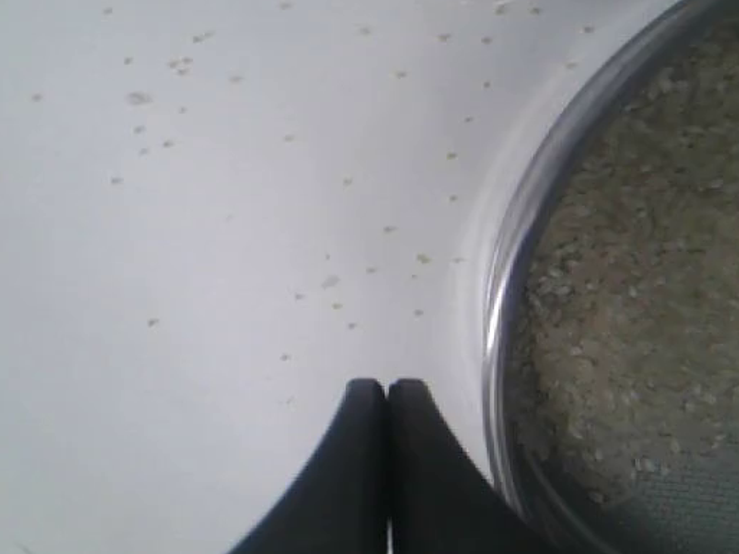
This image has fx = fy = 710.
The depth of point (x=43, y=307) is 8 in.
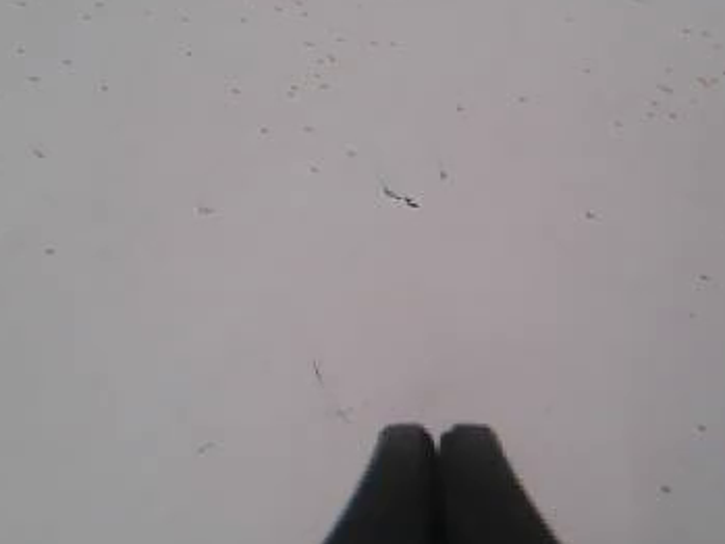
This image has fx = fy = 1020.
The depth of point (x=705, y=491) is 10 in.
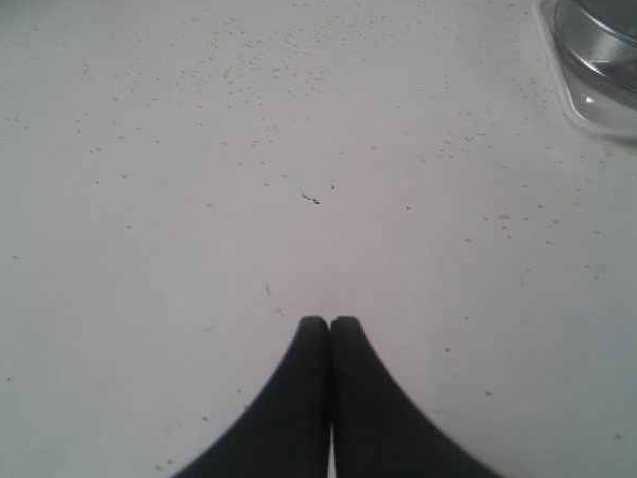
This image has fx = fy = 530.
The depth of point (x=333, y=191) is 13 in.
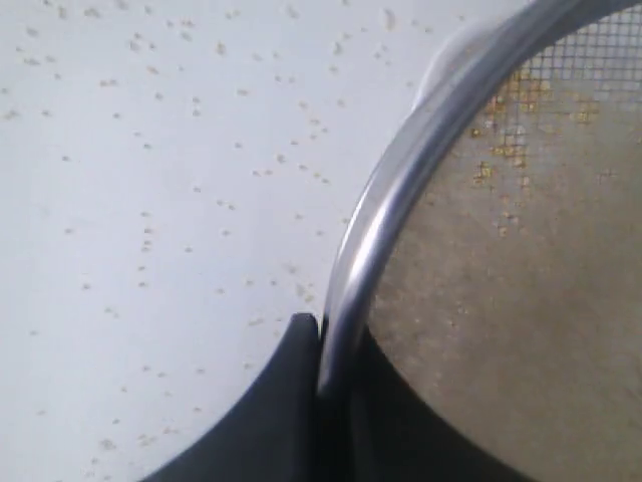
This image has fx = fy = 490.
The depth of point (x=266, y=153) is 7 in.
